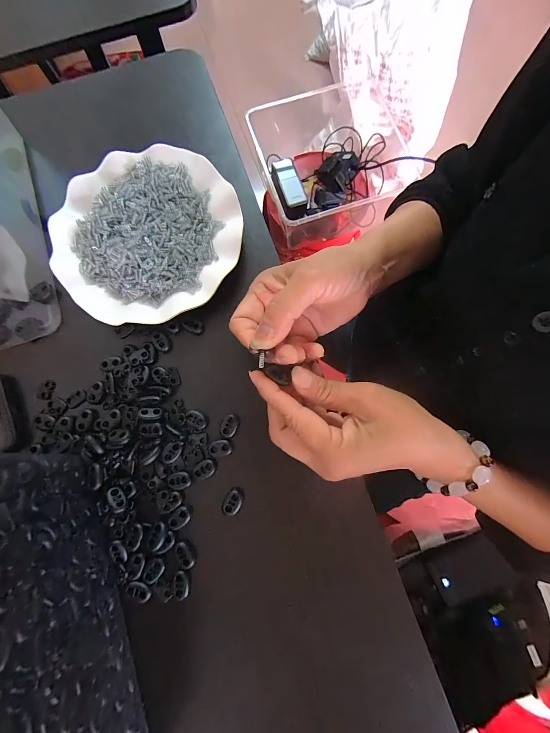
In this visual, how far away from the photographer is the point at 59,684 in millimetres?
173

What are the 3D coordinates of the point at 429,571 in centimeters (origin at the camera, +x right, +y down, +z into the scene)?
(25.7, 33.9, 52.8)

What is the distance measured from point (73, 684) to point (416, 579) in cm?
51.4

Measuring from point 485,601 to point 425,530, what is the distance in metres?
0.117

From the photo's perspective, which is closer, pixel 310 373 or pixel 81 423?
pixel 310 373

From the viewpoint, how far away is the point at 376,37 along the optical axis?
0.565 meters

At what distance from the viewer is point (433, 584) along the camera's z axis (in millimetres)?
516

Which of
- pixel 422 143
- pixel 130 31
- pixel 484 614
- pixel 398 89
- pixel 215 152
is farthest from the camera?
pixel 422 143

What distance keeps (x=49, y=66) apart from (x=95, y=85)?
12.5cm

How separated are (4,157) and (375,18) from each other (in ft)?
2.292

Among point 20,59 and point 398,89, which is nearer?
point 20,59

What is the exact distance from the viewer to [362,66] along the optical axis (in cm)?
62.2

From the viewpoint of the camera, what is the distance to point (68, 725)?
0.560 feet

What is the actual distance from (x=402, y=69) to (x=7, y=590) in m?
0.926

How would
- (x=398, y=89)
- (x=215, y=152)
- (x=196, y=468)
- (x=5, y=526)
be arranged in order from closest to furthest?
(x=5, y=526)
(x=196, y=468)
(x=215, y=152)
(x=398, y=89)

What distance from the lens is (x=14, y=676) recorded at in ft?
0.489

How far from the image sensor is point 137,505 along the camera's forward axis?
26.1cm

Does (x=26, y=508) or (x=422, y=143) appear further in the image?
(x=422, y=143)

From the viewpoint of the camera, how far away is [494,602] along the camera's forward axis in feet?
1.640

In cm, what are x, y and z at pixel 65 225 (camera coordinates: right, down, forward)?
(-20.8, -14.2, 28.7)

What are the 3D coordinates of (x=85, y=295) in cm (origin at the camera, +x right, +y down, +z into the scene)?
(-18.0, -6.9, 27.8)

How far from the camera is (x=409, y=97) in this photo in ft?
2.088

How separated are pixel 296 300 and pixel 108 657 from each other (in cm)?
28.2
